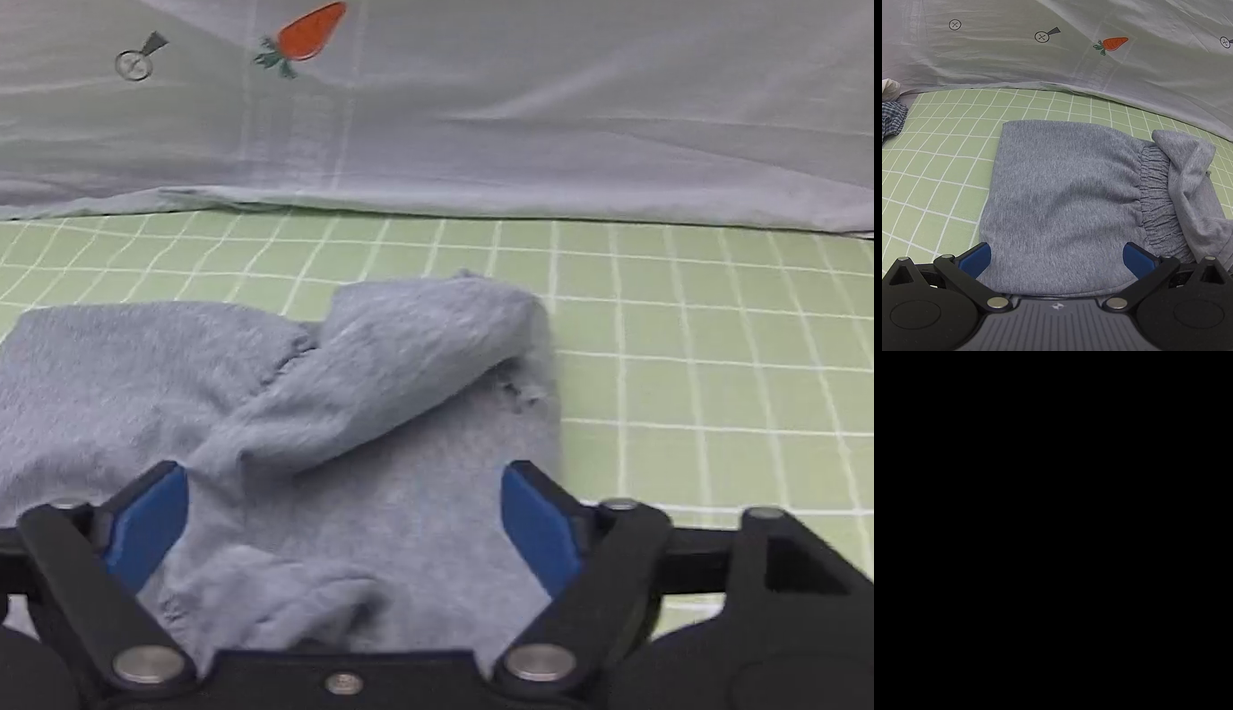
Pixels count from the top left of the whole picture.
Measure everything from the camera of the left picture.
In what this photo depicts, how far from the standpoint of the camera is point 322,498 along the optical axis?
241 mm

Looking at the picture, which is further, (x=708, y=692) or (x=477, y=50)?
(x=477, y=50)

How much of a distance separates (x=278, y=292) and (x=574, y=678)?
365 millimetres

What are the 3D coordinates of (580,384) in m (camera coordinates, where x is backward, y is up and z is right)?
(-0.326, -0.015, 0.071)

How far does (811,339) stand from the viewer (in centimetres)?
33.8

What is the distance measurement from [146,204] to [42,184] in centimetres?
12.4

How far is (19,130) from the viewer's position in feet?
1.54

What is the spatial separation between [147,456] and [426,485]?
0.13m

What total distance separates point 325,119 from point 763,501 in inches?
14.81

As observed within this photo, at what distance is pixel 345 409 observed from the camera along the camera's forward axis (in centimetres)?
22.8

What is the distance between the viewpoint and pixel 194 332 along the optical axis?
1.076 feet

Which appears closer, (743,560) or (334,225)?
(743,560)

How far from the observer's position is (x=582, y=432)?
30.3cm

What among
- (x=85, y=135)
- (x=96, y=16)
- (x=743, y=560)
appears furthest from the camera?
(x=85, y=135)

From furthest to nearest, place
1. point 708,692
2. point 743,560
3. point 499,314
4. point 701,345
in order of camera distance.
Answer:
point 701,345
point 499,314
point 743,560
point 708,692

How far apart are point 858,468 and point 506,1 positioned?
0.34 meters

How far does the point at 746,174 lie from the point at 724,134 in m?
0.03

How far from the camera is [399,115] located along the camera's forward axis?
1.465ft

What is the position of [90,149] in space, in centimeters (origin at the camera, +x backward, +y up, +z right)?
(-48.2, 16.9, -28.6)

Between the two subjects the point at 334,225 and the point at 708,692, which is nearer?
the point at 708,692

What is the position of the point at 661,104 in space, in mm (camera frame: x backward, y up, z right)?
(-415, 166, 157)

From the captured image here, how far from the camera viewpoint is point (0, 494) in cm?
25.7

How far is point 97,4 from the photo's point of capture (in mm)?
389
